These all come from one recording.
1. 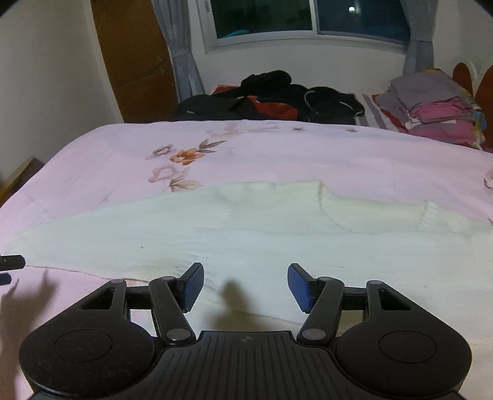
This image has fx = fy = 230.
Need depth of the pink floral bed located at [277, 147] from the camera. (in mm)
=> 346
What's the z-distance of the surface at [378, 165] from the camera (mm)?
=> 285
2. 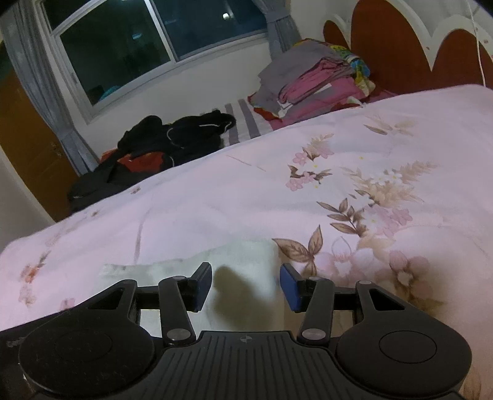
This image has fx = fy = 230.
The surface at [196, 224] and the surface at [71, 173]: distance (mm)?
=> 2206
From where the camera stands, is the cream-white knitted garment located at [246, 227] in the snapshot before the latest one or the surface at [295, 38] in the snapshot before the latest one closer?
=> cream-white knitted garment located at [246, 227] in the snapshot before the latest one
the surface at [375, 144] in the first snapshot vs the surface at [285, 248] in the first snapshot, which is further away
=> surface at [375, 144] in the first snapshot
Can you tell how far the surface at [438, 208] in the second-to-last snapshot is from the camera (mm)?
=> 209
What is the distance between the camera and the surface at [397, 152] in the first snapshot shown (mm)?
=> 305
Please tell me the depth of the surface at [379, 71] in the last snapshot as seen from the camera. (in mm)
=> 893
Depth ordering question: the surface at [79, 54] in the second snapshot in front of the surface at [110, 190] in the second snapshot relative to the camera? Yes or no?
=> No.
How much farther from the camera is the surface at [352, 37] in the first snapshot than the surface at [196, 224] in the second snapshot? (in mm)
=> 927
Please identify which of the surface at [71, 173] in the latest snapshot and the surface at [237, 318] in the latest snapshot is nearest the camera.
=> surface at [237, 318] in the latest snapshot
